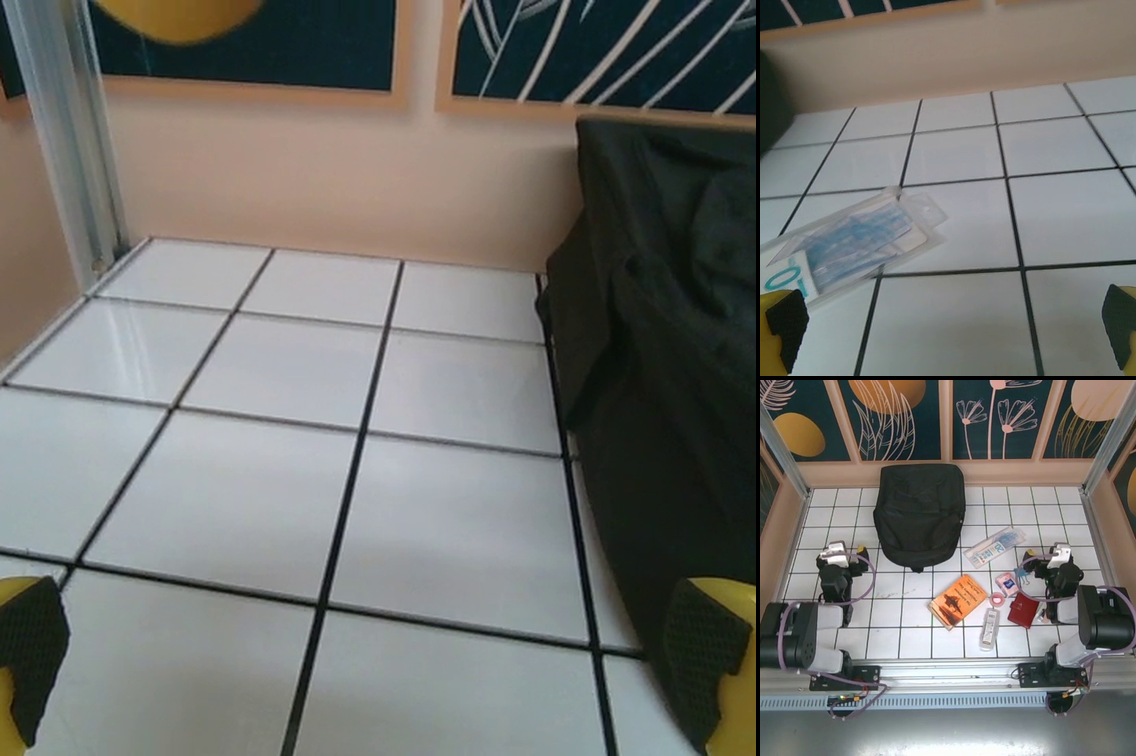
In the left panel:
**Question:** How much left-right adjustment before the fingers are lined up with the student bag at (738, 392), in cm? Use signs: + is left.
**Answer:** -10.6

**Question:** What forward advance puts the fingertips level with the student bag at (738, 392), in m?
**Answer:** 0.087

